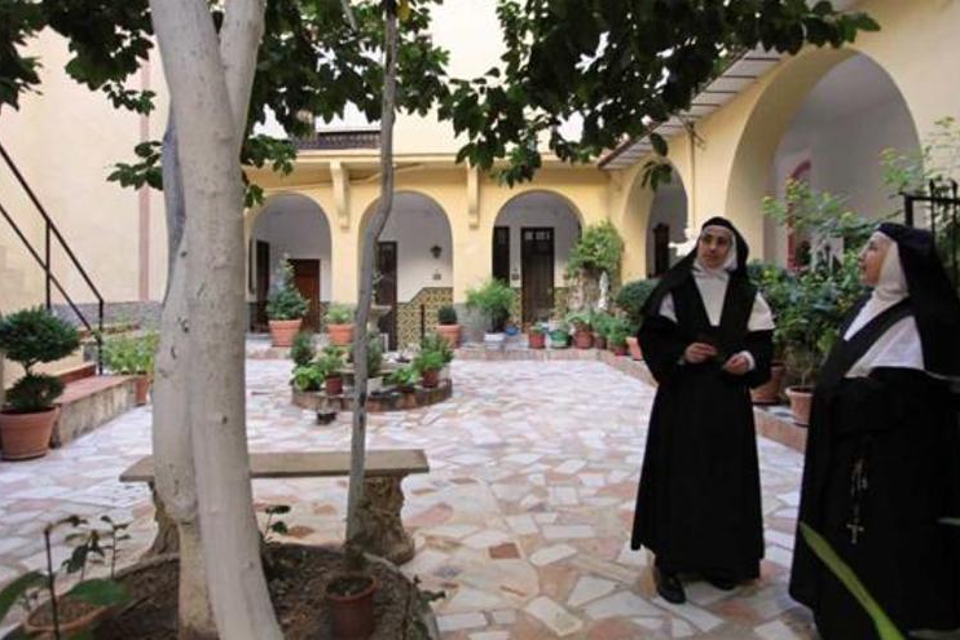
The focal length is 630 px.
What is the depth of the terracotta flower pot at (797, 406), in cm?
553.5
